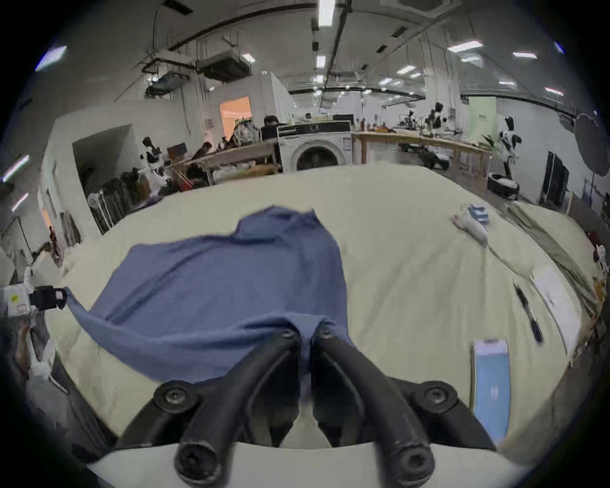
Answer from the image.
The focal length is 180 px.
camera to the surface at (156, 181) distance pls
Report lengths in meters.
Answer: 2.858 meters
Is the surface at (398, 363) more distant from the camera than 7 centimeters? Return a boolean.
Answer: true
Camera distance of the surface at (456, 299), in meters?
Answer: 0.221 meters
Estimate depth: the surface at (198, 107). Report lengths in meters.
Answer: 4.054 meters
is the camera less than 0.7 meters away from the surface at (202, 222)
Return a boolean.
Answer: true
